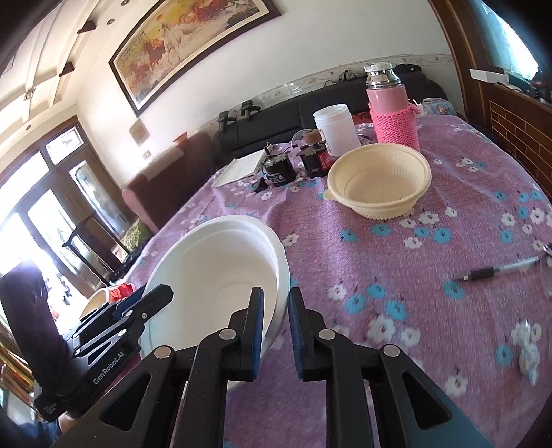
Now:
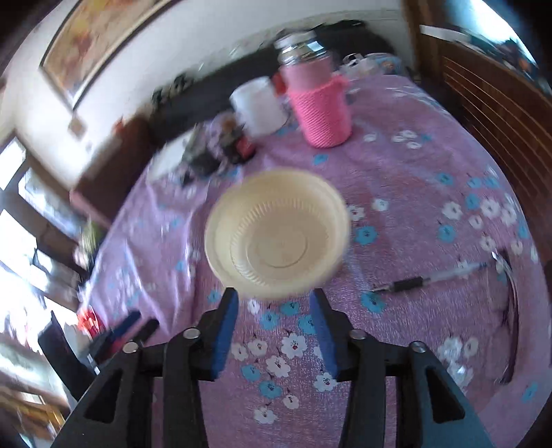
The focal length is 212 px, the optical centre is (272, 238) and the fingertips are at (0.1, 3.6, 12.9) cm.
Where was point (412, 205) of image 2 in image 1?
[477, 214]
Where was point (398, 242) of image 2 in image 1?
[469, 241]
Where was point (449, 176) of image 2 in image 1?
[503, 194]
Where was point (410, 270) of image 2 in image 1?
[482, 263]
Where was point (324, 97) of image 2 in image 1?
[401, 120]
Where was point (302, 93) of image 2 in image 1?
[383, 115]
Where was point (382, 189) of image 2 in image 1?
[451, 200]
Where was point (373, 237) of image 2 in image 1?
[448, 237]
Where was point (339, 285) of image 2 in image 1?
[423, 275]
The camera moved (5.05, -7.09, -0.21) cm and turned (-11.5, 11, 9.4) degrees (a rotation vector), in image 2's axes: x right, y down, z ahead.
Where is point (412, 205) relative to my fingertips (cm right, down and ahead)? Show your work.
In image 1: (477, 214)
Lens distortion: too large to triangulate
Estimated depth ≈ 20.9 cm
Right of the camera ≈ 16.5 cm
Down from the camera ≈ -3.8 cm
Offset = (right, down, depth) - fingertips = (16.5, -3.8, 20.9) - (0.1, 3.6, 12.9) = (16.4, -7.4, 8.0) cm
Between the fingers? no
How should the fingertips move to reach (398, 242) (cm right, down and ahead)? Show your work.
In image 1: (469, 241)
Lens distortion: too large to triangulate
Estimated depth ≈ 19.8 cm
Right of the camera ≈ 13.4 cm
Down from the camera ≈ 0.5 cm
Offset = (right, down, depth) - fingertips = (13.4, 0.5, 19.8) - (0.1, 3.6, 12.9) = (13.3, -3.1, 6.9) cm
Between the fingers? no
